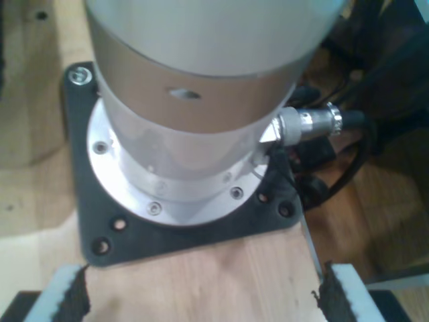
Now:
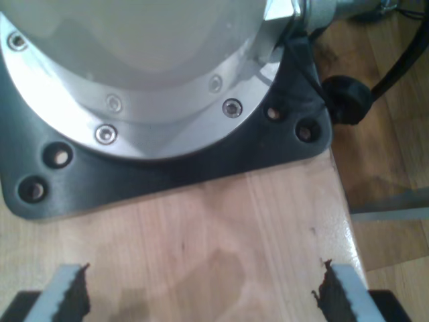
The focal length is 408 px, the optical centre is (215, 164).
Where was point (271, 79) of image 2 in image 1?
[261, 175]
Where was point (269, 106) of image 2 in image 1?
[260, 192]
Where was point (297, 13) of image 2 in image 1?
[278, 138]
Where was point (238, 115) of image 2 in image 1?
[240, 197]
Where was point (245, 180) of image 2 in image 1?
[244, 242]
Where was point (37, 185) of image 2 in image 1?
[103, 243]
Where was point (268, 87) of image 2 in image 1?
[259, 180]
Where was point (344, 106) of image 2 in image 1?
[309, 194]
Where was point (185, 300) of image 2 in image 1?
out of view
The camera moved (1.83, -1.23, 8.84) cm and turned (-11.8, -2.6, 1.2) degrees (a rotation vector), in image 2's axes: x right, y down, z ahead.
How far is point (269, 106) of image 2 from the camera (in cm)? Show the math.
Same point in image 1: (260, 192)
Lens distortion: small
Corrected for the turn = (260, 192) rotated by (11.8, 2.6, -1.2) degrees = (279, 106)
Parallax in x = 279 - 269 = 10 px
Pixels from centre = 279 - 215 = 64 px
Depth = (focal length * move right - pixels from centre * move ahead) / parallax = (408 * 1.83 - 64 * 8.84) / 10 = (746.64 - 565.76) / 10 = 180.88 / 10 = 18.1 cm
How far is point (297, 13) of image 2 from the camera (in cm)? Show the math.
Same point in image 1: (278, 138)
Lens distortion: small
Corrected for the turn = (278, 138) rotated by (11.8, 2.6, -1.2) degrees = (298, 49)
Parallax in y = 49 - 13 = 36 px
Pixels from centre = 49 - 164 = -115 px
Depth = (focal length * move down - pixels from centre * move ahead) / parallax = (408 * (-1.23) - (-115) * 8.84) / 36 = (-501.84 - (-1016.6)) / 36 = 514.76 / 36 = 14.3 cm
